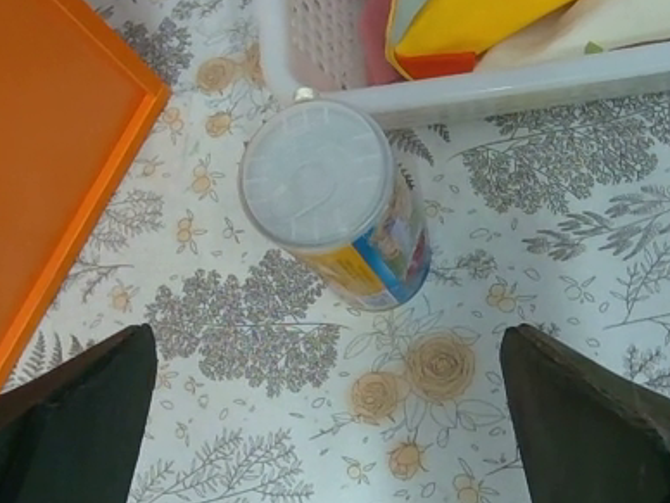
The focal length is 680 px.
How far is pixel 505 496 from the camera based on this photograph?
1.168ft

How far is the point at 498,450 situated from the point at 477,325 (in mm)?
68

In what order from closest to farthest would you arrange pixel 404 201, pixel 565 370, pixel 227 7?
pixel 565 370 < pixel 404 201 < pixel 227 7

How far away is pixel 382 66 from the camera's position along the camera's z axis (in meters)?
0.402

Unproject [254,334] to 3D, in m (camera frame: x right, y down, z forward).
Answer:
(-0.049, 0.051, 0.415)

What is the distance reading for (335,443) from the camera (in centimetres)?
38.5

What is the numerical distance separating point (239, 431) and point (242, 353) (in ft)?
0.152

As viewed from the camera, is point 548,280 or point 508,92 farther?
point 548,280

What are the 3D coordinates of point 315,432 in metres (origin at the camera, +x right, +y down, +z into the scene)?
(-0.012, 0.105, 0.390)

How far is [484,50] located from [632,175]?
0.121 meters

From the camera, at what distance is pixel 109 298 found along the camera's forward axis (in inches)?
17.63

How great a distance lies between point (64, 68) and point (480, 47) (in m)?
0.238

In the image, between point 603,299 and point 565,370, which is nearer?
point 565,370

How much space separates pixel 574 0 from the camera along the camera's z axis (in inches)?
12.84

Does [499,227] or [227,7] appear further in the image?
[227,7]

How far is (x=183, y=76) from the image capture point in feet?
1.579

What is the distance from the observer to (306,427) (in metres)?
0.392

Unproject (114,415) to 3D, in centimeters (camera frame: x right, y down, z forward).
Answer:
(-3.9, 2.9, 12.0)

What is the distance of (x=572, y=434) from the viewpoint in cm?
10.8

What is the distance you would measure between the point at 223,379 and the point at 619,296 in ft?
0.767

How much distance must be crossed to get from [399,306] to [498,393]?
74 mm

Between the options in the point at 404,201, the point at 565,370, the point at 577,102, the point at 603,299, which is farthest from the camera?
the point at 577,102

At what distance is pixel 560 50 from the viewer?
1.021 ft
